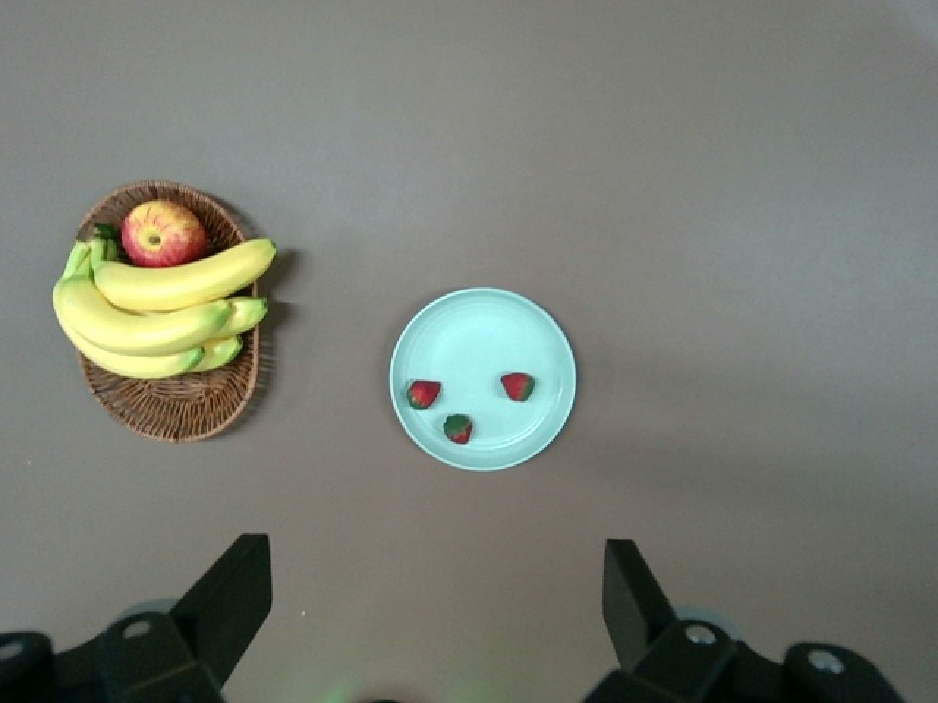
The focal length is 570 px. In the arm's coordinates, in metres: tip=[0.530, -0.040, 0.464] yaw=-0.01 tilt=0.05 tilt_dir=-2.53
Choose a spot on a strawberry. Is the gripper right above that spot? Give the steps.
Strawberry: at (519, 384)
Spot straight below the gripper: (482, 364)
Offset right in the image ≈ 0.039 m
Offset up in the image ≈ -0.018 m
Image right, in the arm's axes = (cos(yaw), sin(yaw)) = (cos(-0.01), sin(-0.01)) = (1.000, -0.010)
Image up, in the arm's axes = (-sin(yaw), cos(yaw)) = (0.010, 1.000)
Move = offset right · image right + offset up · image up = 0.039 · (1.000, -0.010) + (-0.018) · (0.010, 1.000) = (0.039, -0.018) m
Goal = tip + move = (0.530, -0.040) + (0.039, -0.018) = (0.569, -0.058) m
Length of the move = √(0.039² + (-0.018)²) = 0.043 m
Lined up (within 0.02 m)? 0.043 ≥ 0.02, so no
